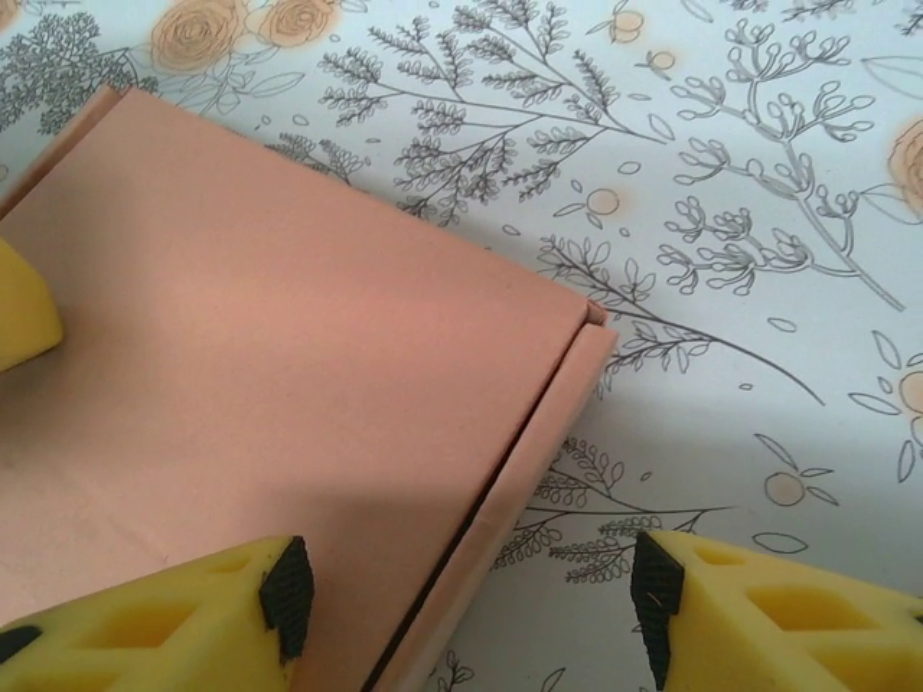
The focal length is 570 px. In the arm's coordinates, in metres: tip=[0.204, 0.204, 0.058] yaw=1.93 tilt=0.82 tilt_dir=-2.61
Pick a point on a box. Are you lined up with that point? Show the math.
Box: at (260, 361)
Spot straight below the gripper: (482, 560)
Error right in the picture: about -0.044 m
Error up in the picture: about 0.039 m
Picture right, in the arm's axes = (cos(yaw), sin(yaw)) = (cos(1.93), sin(1.93)) = (-0.352, 0.936)
Picture up, in the arm's axes = (-sin(yaw), cos(yaw)) = (-0.936, -0.352)
Move = error right * picture right + error up * picture up = -0.044 * (-0.352, 0.936) + 0.039 * (-0.936, -0.352) = (-0.021, -0.055) m
Target = tip + move = (0.204, 0.204) + (-0.021, -0.055) = (0.183, 0.149) m
Distance to move = sqrt((-0.021)^2 + (-0.055)^2) = 0.059 m
Lined up (within 0.02 m)? 0.059 >= 0.02, so no
